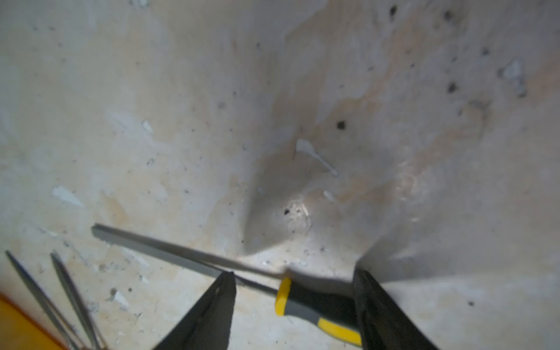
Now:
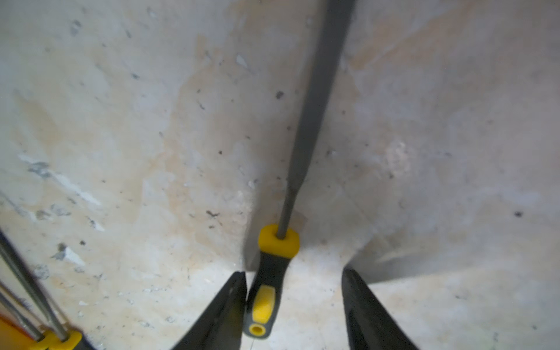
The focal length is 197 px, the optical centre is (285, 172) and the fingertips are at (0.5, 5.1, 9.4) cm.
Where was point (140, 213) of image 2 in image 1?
[178, 274]
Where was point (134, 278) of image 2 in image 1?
[166, 319]
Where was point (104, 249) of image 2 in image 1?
[146, 296]
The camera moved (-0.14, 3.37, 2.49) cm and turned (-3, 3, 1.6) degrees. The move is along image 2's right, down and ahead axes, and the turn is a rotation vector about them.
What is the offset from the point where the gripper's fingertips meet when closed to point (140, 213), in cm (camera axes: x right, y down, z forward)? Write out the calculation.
In image 1: (178, 274)
Lens distortion: small, but non-square pixels can throw off triangulation
Estimated depth ≈ 8.8 cm
Right of the camera = (x - centre x) × depth / focal length = (140 - 285) × 8.8 / 197 = -6.5 cm
Down from the camera = (y - centre y) × depth / focal length = (213 - 172) × 8.8 / 197 = 1.8 cm
From the fingertips = (right, down, depth) - fingertips = (-6.5, 1.8, 8.8) - (0.5, 5.1, 9.4) = (-7.0, -3.3, -0.6) cm
Between the fingers? no
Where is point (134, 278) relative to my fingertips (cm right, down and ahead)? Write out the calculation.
In image 1: (166, 319)
Lens distortion: small, but non-square pixels can throw off triangulation
Estimated depth ≈ 11.0 cm
Right of the camera ≈ -8.5 cm
Down from the camera ≈ 5.6 cm
From the fingertips = (right, down, depth) - fingertips = (-8.5, 5.6, 11.0) - (0.5, 5.1, 9.4) = (-9.0, 0.5, 1.6) cm
Between the fingers? no
